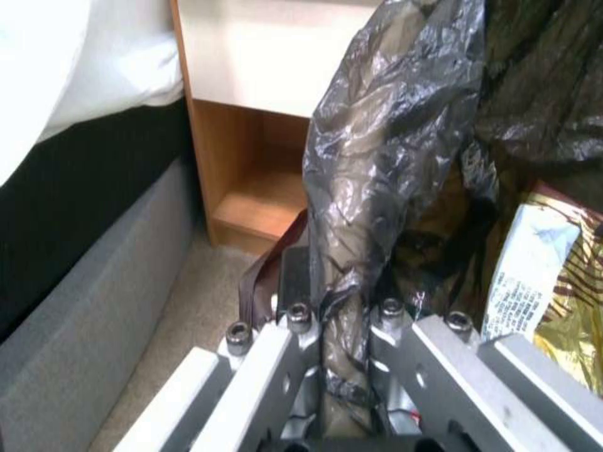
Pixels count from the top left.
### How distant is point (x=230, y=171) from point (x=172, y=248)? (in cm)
~23.6 centimeters

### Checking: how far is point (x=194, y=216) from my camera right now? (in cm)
Around 66.2 centimeters.

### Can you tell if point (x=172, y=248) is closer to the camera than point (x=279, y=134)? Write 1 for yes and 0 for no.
1

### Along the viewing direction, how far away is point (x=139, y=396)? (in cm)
I'd estimate 48.8 centimeters.

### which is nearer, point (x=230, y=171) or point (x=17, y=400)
Point (x=17, y=400) sits closer.

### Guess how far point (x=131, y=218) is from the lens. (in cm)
Looks like 45.0 centimeters.

